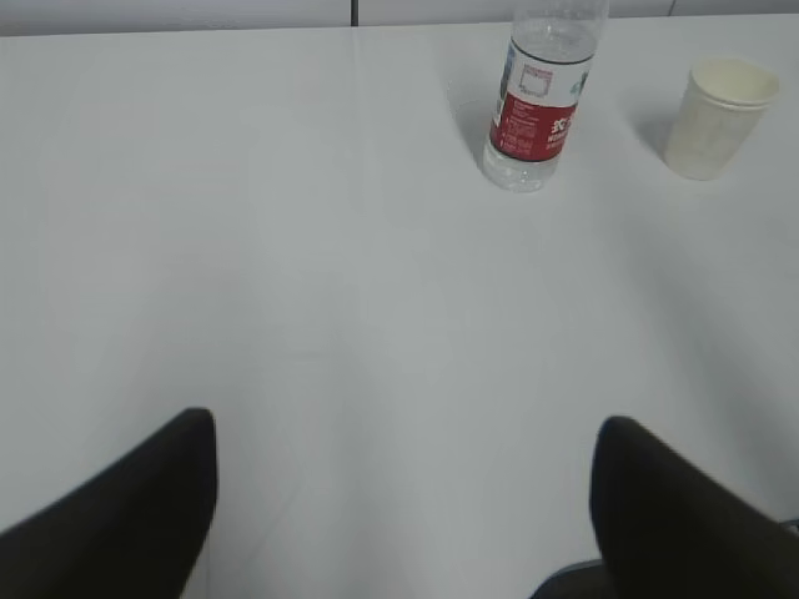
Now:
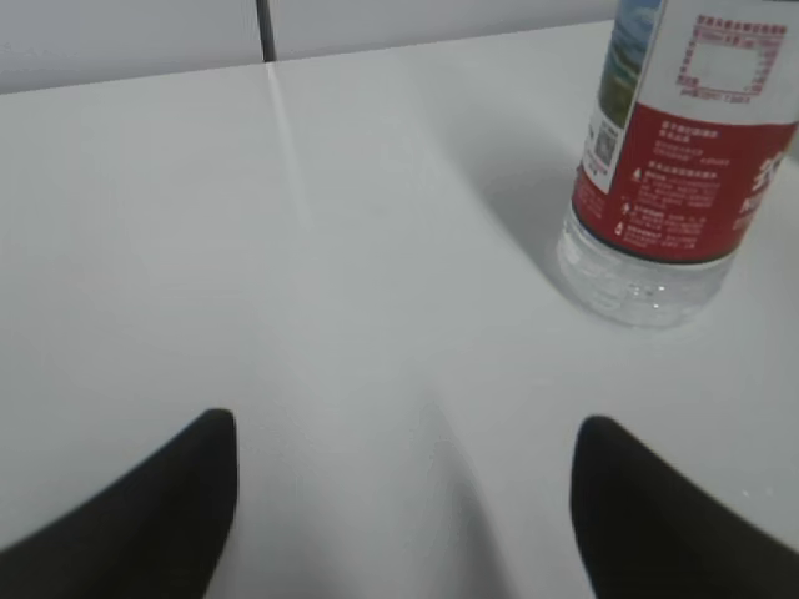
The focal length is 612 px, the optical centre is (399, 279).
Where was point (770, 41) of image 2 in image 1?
[547, 77]
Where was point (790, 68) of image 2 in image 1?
[557, 86]
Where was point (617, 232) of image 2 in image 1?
[501, 145]
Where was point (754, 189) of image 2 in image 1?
[553, 132]
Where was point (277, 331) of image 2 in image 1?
[352, 174]
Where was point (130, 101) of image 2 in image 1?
[274, 46]
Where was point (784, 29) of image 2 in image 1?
[552, 73]
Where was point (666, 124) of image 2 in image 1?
[516, 101]
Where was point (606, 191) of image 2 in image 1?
[497, 126]
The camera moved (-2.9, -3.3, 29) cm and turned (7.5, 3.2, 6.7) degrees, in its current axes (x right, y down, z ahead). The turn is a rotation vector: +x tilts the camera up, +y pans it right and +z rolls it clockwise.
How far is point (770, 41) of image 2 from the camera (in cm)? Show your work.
Match in image 1: (547, 77)
Lens distortion: small
Corrected for the turn = (547, 77) rotated by (-7.5, -3.2, -6.7) degrees = (488, 151)
Shift in x = 488 - 770 = -282 px
Pixels from centre = 488 - 399 = 89 px
Depth = (focal length · move right - pixels from centre · move ahead) / shift = (612 · (-2.9) - 89 · 29) / (-282) = (-1774.8 - 2581) / (-282) = -4355.8 / (-282) = 15.4 cm
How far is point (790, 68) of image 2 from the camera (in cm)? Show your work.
Match in image 1: (557, 86)
Lens distortion: small
Corrected for the turn = (557, 86) rotated by (-7.5, -3.2, -6.7) degrees = (499, 158)
Shift in x = 499 - 790 = -291 px
Pixels from centre = 499 - 399 = 100 px
Depth = (focal length · move right - pixels from centre · move ahead) / shift = (612 · (-2.9) - 100 · 29) / (-291) = (-1774.8 - 2900) / (-291) = -4674.8 / (-291) = 16.1 cm
